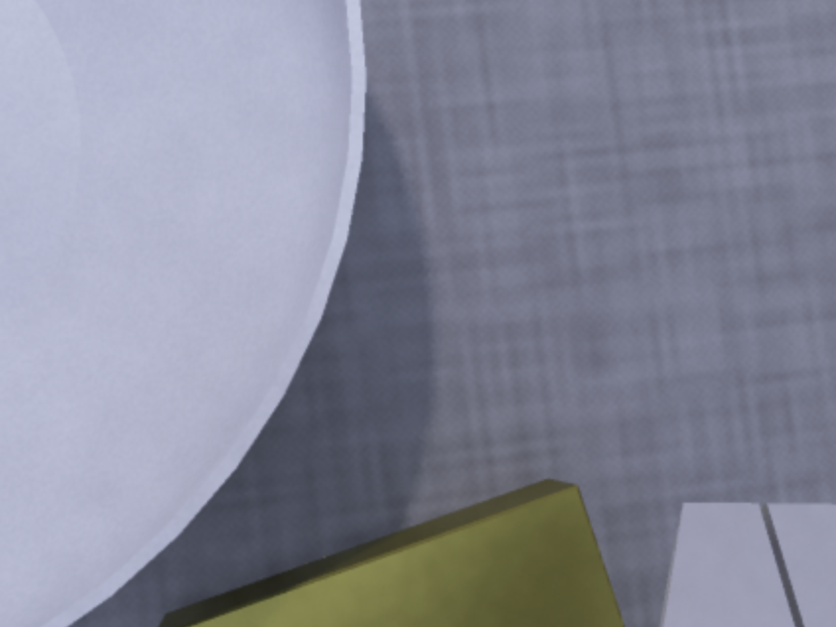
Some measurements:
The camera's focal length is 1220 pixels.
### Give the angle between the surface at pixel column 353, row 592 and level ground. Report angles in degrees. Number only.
0

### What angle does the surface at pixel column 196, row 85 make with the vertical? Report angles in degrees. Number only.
61

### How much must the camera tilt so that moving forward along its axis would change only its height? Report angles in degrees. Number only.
8

